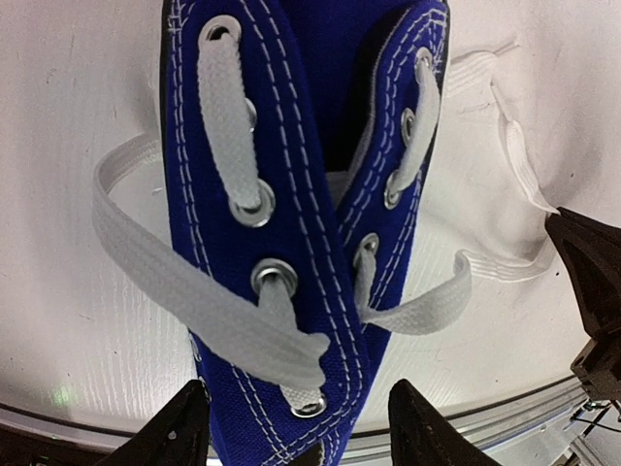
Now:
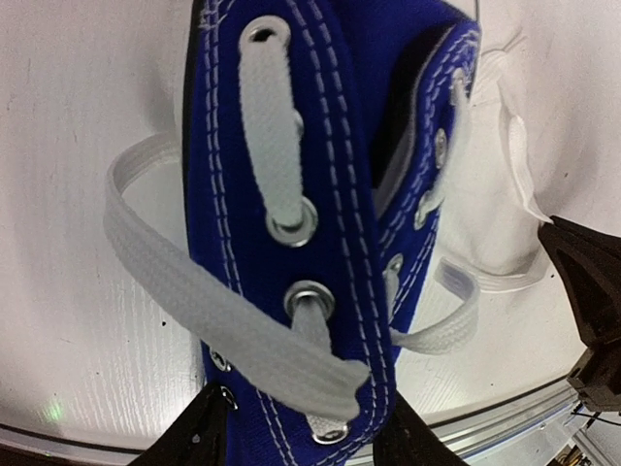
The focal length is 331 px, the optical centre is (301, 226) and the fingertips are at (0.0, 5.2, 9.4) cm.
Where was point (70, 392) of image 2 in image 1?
[84, 372]
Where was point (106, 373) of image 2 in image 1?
[124, 352]
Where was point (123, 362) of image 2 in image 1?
[143, 341]
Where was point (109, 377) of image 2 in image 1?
[126, 356]
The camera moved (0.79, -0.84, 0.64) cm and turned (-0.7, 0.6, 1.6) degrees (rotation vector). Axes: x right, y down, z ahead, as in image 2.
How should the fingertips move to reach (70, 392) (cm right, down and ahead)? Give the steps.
In image 1: (84, 372)
Lens distortion: too large to triangulate
Depth by eye ≈ 12.2 cm
Right of the camera ≈ -11.5 cm
Down from the camera ≈ 8.2 cm
Offset = (right, down, depth) − fingertips = (-11.5, 8.2, 12.2) − (0.0, 5.2, 9.4) = (-11.5, 3.0, 2.8) cm
Is that point where the fingertips would close? no
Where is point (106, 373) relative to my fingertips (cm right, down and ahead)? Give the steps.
In image 1: (124, 352)
Lens distortion: too large to triangulate
Depth by eye ≈ 12.2 cm
Right of the camera ≈ -8.9 cm
Down from the camera ≈ 6.6 cm
Offset = (right, down, depth) − fingertips = (-8.9, 6.6, 12.2) − (0.0, 5.2, 9.4) = (-8.9, 1.4, 2.8) cm
Is that point where the fingertips would close? no
